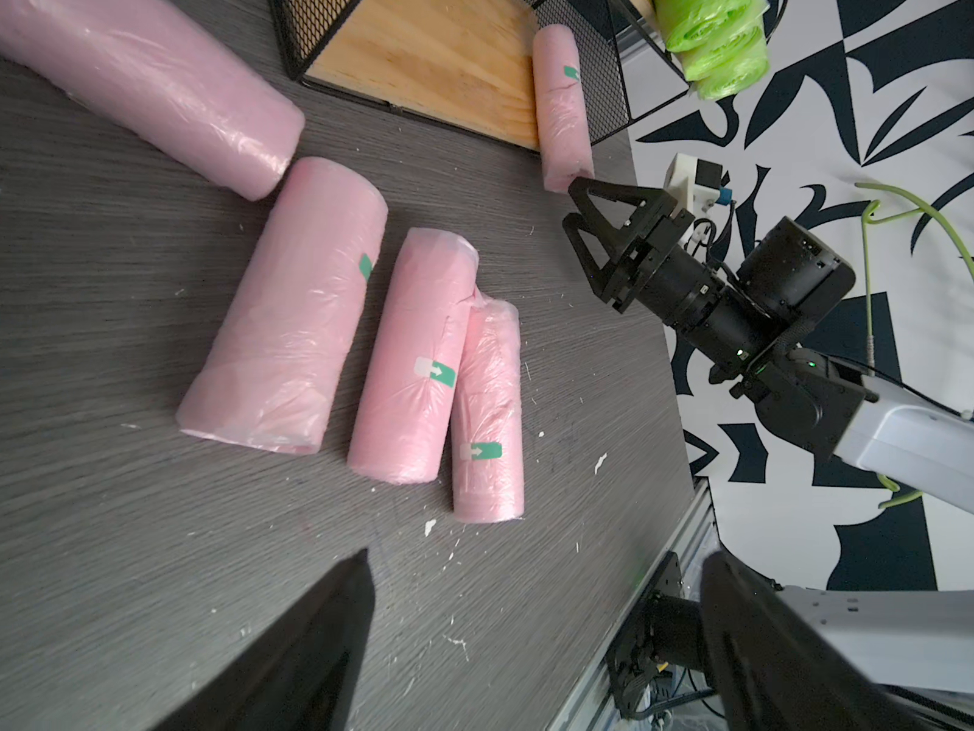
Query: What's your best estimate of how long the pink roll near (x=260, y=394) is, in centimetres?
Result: ~13.3 centimetres
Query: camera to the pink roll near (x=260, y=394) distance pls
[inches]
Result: ~6.5 inches
